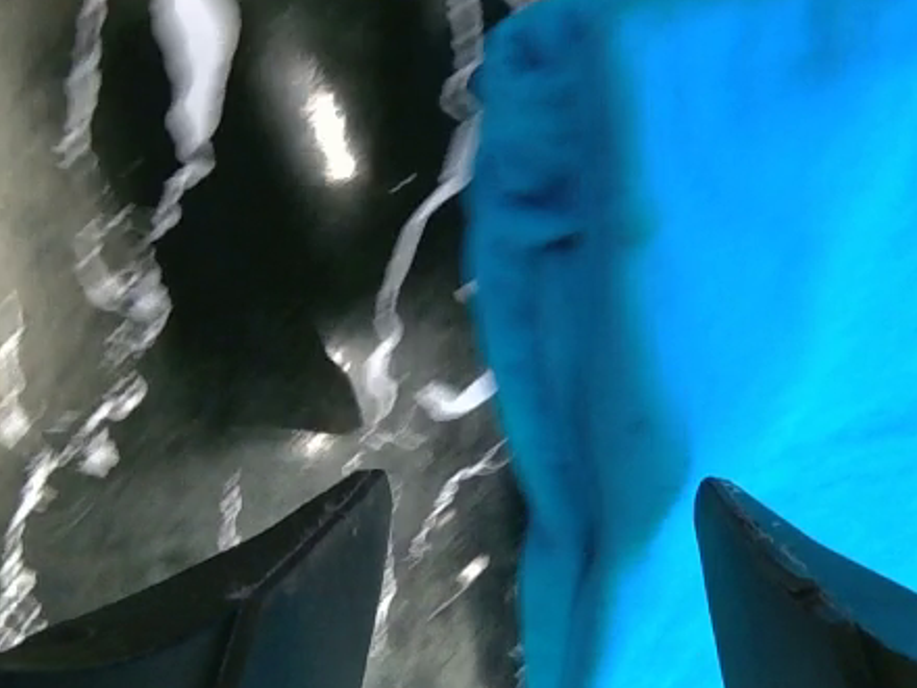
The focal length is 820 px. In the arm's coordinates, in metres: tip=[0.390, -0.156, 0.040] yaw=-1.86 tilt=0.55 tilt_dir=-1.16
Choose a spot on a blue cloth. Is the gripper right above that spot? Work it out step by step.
Blue cloth: pixel (845, 203)
Going straight down, the gripper lands at: (499, 438)
Error right in the picture ≈ 0.056 m
Error up in the picture ≈ 0.049 m
Picture right, in the arm's axes = (cos(yaw), sin(yaw)) = (cos(-1.86), sin(-1.86)) = (-0.285, -0.958)
Picture up, in the arm's axes = (-sin(yaw), cos(yaw)) = (0.958, -0.285)
Move = error right * picture right + error up * picture up = 0.056 * (-0.285, -0.958) + 0.049 * (0.958, -0.285) = (0.031, -0.068) m
Target = tip + move = (0.390, -0.156) + (0.031, -0.068) = (0.421, -0.224) m
Distance to move = sqrt(0.031^2 + (-0.068)^2) = 0.075 m
Lined up (within 0.02 m)? 0.075 >= 0.02, so no
